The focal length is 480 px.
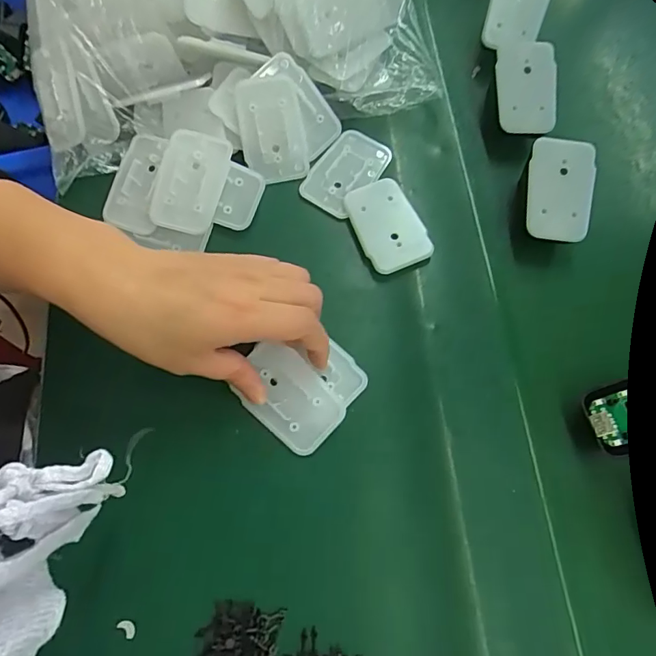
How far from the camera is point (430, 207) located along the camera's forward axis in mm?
339

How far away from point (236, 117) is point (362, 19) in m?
0.111

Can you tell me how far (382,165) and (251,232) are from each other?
0.349 feet

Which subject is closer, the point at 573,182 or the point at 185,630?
the point at 185,630

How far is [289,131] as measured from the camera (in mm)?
339

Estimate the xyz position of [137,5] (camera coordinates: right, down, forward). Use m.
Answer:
(-0.123, -0.209, 0.312)

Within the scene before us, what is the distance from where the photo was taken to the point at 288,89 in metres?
0.330

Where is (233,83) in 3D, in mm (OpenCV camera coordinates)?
(-65, -167, 330)

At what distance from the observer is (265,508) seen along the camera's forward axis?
28.7 centimetres

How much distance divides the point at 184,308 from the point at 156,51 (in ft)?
0.688

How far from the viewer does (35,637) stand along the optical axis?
18.8 cm

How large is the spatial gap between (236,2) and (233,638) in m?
0.388

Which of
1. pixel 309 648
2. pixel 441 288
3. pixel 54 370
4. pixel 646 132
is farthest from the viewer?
pixel 646 132

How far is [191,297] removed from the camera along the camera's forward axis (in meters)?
0.240

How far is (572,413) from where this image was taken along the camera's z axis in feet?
0.972

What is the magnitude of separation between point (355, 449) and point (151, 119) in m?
0.262

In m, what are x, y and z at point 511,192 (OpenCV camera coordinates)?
(0.132, -0.097, 0.347)

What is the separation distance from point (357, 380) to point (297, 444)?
0.054m

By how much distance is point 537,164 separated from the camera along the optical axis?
317mm

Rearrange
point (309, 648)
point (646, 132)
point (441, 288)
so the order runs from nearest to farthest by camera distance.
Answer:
point (309, 648) → point (441, 288) → point (646, 132)

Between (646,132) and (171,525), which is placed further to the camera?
(646,132)

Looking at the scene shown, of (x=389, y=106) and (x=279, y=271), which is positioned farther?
(x=389, y=106)

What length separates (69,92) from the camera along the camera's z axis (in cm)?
32.4
